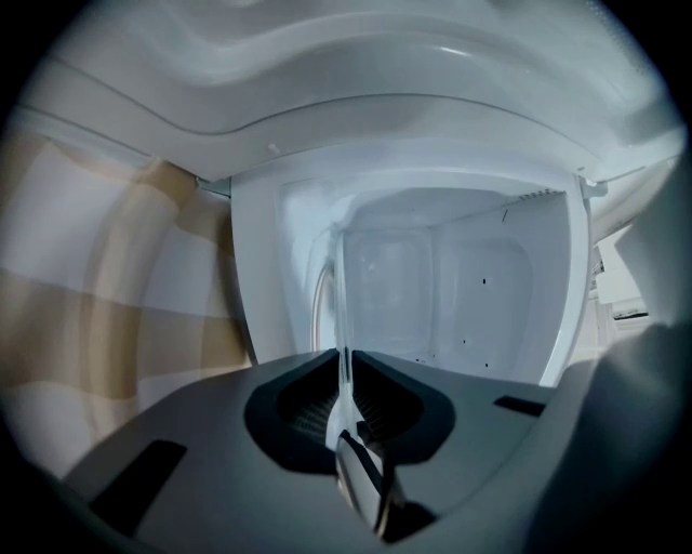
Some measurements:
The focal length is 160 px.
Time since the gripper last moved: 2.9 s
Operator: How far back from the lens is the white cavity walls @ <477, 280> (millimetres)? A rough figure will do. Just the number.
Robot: 189
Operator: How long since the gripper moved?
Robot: 2.9 seconds
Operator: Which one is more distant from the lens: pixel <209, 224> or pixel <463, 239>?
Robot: pixel <463, 239>
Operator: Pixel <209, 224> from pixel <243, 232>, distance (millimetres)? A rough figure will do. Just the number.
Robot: 22
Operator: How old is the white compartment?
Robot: I can't tell its age from a photo.
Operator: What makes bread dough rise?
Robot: Yeast
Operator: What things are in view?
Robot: A white hollow compartment with dark specks, some checked cloth, and a grey and black gripper.
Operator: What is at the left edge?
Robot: Brown and white checked fabric
